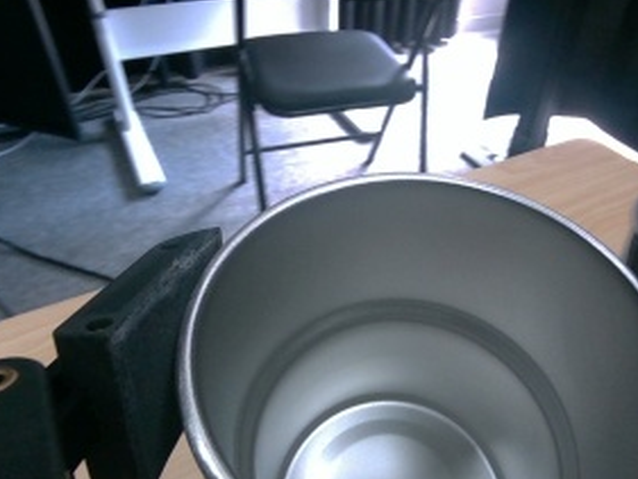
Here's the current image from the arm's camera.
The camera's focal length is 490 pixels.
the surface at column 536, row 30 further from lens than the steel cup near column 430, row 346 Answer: yes
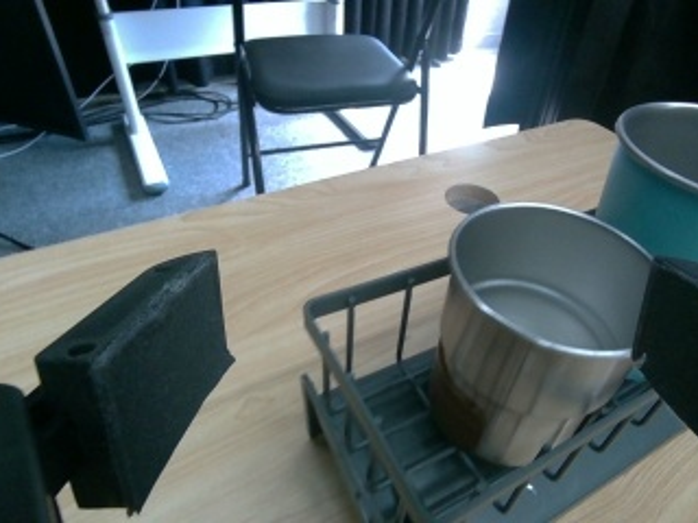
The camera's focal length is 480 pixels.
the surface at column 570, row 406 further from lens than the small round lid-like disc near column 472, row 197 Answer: no
